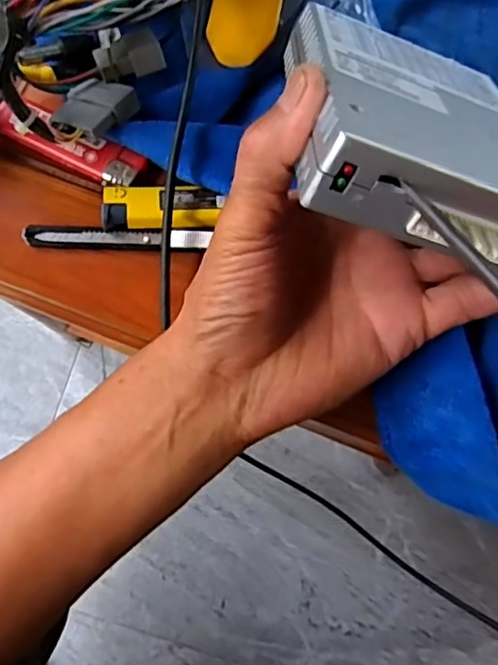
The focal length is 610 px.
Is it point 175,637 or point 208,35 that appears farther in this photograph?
point 175,637

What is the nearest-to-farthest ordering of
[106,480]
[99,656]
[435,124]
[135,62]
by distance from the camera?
[435,124] < [106,480] < [135,62] < [99,656]

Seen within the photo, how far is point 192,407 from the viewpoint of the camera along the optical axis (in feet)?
0.82

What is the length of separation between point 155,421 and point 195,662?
0.51m

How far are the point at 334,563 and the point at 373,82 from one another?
581 millimetres

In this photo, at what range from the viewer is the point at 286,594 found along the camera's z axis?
2.255ft

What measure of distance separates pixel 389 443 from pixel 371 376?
0.151 ft

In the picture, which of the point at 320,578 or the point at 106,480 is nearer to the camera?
the point at 106,480

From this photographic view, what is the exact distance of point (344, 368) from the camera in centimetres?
25.1

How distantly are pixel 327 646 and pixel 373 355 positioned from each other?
533 mm

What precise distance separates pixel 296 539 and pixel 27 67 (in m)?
0.56

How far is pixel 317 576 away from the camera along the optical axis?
0.69 m

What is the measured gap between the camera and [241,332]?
0.23 meters

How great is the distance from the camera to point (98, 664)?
0.66 m

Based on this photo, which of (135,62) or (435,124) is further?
(135,62)

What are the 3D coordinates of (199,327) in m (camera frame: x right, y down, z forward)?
(-0.020, -0.003, 0.238)

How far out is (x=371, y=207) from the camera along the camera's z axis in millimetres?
197

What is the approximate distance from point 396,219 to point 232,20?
18.3 cm

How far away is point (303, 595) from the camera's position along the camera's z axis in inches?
27.10

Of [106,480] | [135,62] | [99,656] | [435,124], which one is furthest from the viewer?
[99,656]

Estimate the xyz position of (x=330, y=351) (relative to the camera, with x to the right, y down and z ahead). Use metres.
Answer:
(0.033, 0.007, 0.252)

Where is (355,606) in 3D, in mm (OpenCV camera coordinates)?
(112, 285, 692)

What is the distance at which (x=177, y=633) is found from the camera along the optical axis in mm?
673
